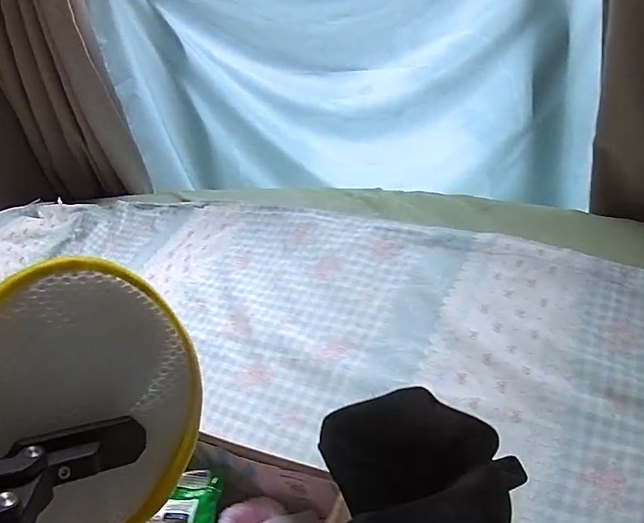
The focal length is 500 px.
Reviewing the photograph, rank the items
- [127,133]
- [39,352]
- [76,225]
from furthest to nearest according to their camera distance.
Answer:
[127,133] > [76,225] > [39,352]

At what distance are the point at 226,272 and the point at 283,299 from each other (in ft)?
0.486

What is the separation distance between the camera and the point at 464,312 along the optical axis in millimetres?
609

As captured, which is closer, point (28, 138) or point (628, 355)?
point (628, 355)

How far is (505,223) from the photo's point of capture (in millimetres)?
737

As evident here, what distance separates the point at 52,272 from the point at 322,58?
99.0 cm

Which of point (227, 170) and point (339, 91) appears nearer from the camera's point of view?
point (339, 91)

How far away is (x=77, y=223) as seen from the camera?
1185 millimetres

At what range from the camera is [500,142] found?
97.3cm

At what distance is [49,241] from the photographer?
1118 mm

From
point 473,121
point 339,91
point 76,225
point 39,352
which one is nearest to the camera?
point 39,352

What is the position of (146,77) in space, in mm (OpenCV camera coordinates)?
(-510, -546, 1320)

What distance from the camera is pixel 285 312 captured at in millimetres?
702

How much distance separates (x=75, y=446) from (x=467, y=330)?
1.647ft

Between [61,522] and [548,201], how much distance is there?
1023mm

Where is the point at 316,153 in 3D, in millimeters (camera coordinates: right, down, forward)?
(-20, -262, 1202)

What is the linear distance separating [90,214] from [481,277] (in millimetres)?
987

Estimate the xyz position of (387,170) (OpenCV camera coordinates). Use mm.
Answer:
(142, -212, 1138)

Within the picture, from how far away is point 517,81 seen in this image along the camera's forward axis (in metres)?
0.878

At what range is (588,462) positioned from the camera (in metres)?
0.405

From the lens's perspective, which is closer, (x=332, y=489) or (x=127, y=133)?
(x=332, y=489)

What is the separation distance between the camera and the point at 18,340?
6.19 inches

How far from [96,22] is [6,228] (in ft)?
1.919
